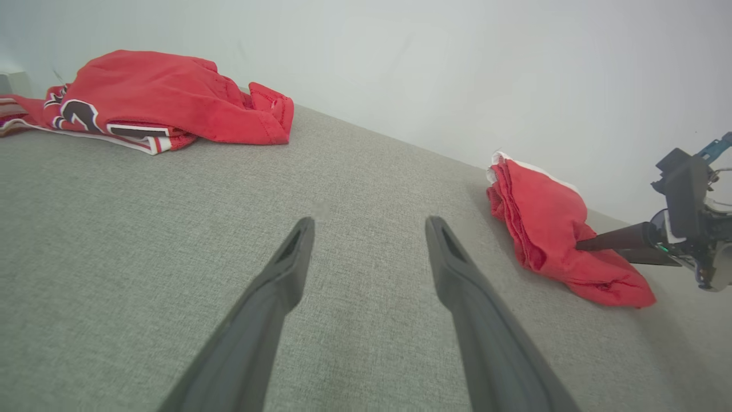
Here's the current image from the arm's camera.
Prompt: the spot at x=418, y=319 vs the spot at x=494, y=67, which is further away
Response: the spot at x=494, y=67

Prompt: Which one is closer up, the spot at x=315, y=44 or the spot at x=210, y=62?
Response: the spot at x=210, y=62

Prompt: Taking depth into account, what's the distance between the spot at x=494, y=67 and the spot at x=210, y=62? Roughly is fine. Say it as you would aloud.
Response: four hundred ninety-nine millimetres

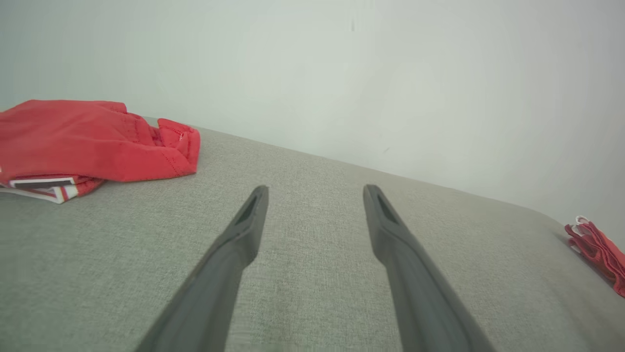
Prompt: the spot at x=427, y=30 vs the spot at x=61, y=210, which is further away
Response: the spot at x=427, y=30

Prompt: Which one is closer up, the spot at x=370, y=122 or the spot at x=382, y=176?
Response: the spot at x=382, y=176

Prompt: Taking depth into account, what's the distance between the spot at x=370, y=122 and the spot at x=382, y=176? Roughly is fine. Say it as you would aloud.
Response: two hundred seven millimetres

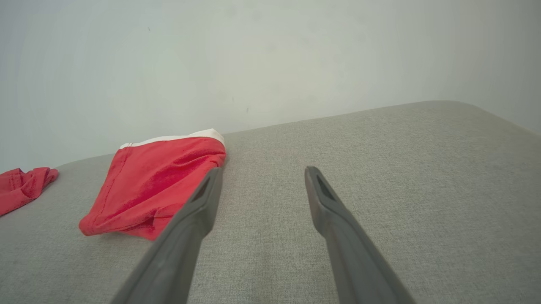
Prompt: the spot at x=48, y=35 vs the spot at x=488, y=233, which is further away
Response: the spot at x=48, y=35

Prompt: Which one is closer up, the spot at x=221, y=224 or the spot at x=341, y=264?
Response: the spot at x=341, y=264

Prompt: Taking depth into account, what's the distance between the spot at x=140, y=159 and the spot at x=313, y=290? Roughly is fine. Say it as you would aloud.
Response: two hundred seventy-six millimetres

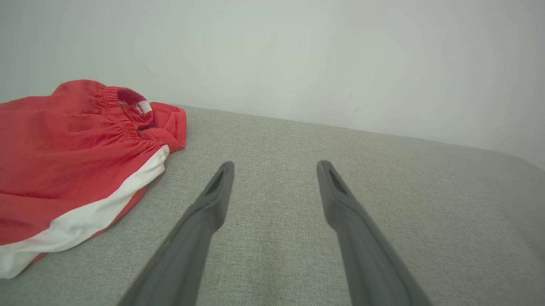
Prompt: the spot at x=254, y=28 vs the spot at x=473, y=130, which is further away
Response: the spot at x=473, y=130

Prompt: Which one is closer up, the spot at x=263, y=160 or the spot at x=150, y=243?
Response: the spot at x=150, y=243

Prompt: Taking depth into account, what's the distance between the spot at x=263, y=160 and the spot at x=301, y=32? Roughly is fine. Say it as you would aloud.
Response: three hundred eighty-three millimetres

